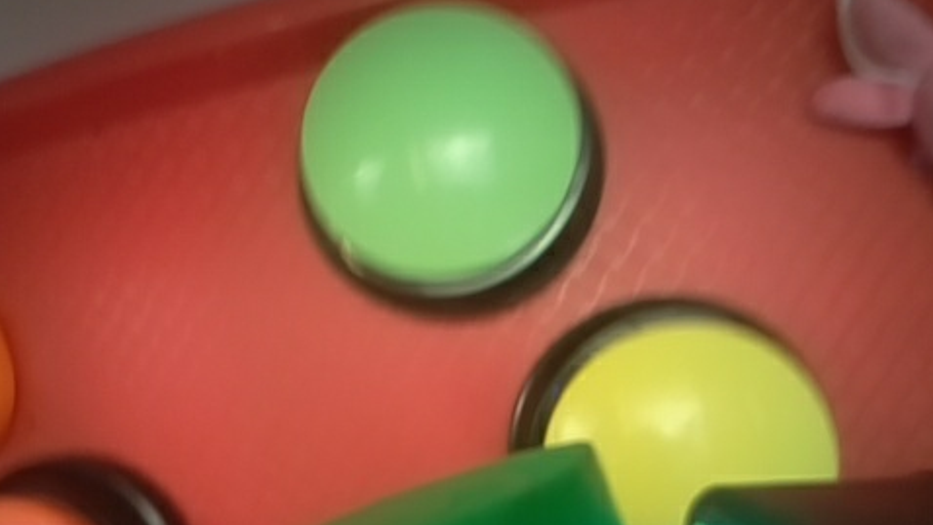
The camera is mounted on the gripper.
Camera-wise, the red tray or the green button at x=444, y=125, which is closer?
green button
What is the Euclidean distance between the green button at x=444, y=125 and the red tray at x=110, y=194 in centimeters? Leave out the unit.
11.8
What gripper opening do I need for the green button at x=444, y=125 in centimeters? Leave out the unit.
7.2
